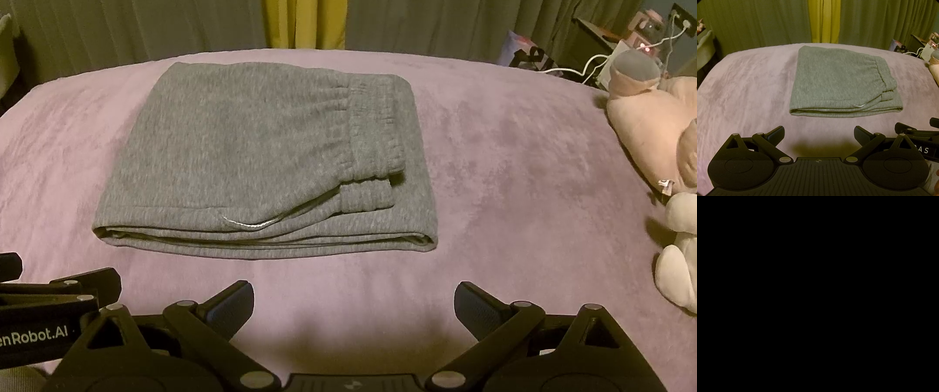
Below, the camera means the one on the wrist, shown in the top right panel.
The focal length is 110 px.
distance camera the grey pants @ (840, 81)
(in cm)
33
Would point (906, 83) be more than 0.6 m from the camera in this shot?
no
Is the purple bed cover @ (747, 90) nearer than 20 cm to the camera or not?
no
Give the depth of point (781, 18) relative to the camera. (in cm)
90
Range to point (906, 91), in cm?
37
